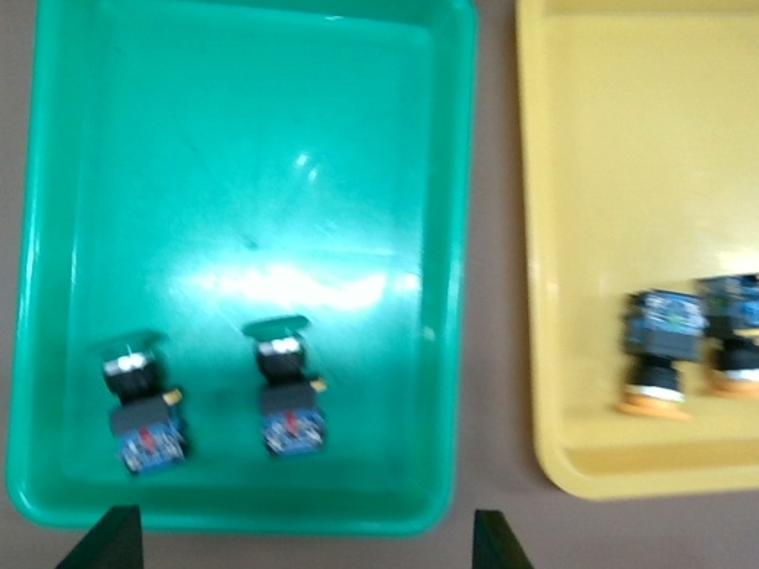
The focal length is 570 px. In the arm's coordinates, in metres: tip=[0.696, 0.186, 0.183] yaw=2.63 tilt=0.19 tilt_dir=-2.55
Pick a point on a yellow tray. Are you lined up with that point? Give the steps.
Yellow tray: pixel (666, 75)
Spot straight below the gripper: (305, 437)
Error right in the image: about 0.243 m
Error up in the image: about 0.229 m
Image right, in the arm's axes = (cos(yaw), sin(yaw)) = (cos(2.63), sin(2.63)) = (-0.872, 0.490)
Image up, in the arm's axes = (-sin(yaw), cos(yaw)) = (-0.490, -0.872)
Move = error right * image right + error up * image up = 0.243 * (-0.872, 0.490) + 0.229 * (-0.490, -0.872) = (-0.324, -0.081) m
Goal = tip + move = (0.696, 0.186) + (-0.324, -0.081) = (0.372, 0.105) m
Distance to move = sqrt((-0.324)^2 + (-0.081)^2) = 0.334 m
Lined up (within 0.02 m)? 0.334 >= 0.02, so no
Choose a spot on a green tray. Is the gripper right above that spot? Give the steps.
Green tray: pixel (250, 139)
Spot straight below the gripper: (305, 437)
Error right in the image: about -0.031 m
Error up in the image: about 0.181 m
Image right, in the arm's axes = (cos(yaw), sin(yaw)) = (cos(2.63), sin(2.63)) = (-0.872, 0.490)
Image up, in the arm's axes = (-sin(yaw), cos(yaw)) = (-0.490, -0.872)
Move = error right * image right + error up * image up = -0.031 * (-0.872, 0.490) + 0.181 * (-0.490, -0.872) = (-0.062, -0.173) m
Goal = tip + move = (0.696, 0.186) + (-0.062, -0.173) = (0.634, 0.013) m
Distance to move = sqrt((-0.062)^2 + (-0.173)^2) = 0.184 m
Lined up (within 0.02 m)? 0.184 >= 0.02, so no
